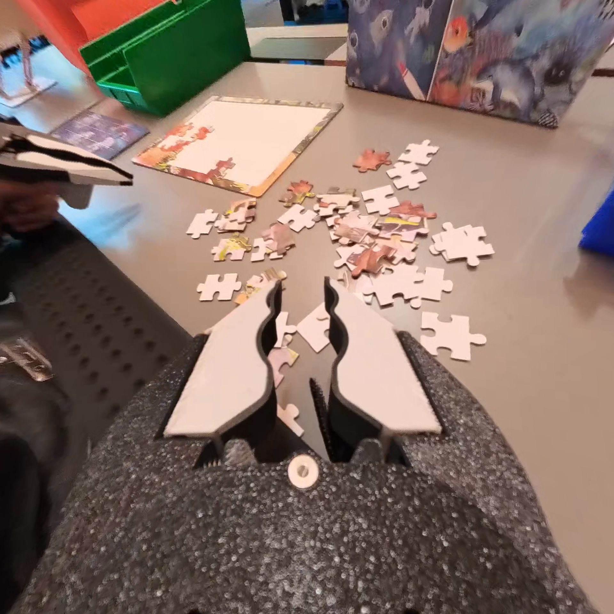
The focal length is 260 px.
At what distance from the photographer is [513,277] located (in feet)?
0.654

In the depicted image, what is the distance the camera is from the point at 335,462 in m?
0.165

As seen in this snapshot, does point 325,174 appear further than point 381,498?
Yes

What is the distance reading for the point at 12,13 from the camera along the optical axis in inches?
30.01

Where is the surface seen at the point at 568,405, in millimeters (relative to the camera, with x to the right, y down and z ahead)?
(155, 59, 153)

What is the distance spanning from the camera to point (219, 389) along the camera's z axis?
0.073 meters

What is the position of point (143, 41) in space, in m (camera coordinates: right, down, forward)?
(-0.276, -0.448, 0.434)

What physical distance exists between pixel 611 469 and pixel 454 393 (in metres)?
0.149

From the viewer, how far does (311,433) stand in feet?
0.577

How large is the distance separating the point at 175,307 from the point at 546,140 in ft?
1.354

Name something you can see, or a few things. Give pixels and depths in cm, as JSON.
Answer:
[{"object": "dark purple card", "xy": [99, 134], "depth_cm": 53.1}, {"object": "blue picture-covered box", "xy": [465, 50], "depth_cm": 28.6}, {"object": "green bin", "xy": [172, 56], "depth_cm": 47.6}, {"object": "tray", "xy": [269, 181], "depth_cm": 33.1}]

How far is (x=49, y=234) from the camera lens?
13.59 inches

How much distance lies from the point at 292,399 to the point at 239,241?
0.182 meters

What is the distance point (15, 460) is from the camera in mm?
205

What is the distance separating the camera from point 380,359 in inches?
3.25

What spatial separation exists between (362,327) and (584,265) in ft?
0.697

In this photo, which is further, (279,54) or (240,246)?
(279,54)

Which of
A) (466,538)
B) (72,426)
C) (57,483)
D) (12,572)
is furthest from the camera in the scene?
(72,426)
